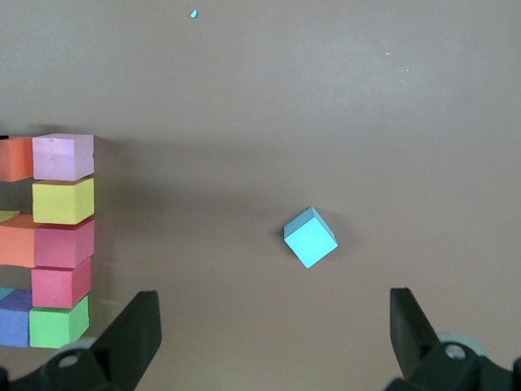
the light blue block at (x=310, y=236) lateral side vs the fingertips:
right
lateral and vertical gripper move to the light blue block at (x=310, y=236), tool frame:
0.027 m right / 0.116 m down
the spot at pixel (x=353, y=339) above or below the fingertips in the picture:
below
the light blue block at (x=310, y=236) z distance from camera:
0.587 m
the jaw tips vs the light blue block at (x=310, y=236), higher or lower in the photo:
lower
